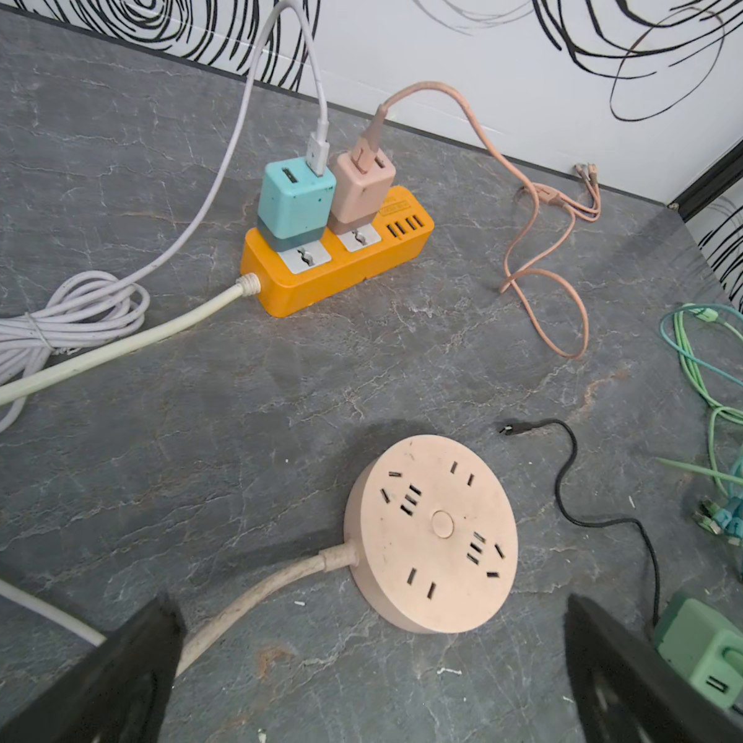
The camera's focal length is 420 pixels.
Tell me: does a rightward step of the gripper take it away from the plug at pixel (296, 192)?
Yes.
Which lateral direction should the end effector move to get clear of the orange power strip at pixel (404, 225)?
Left.
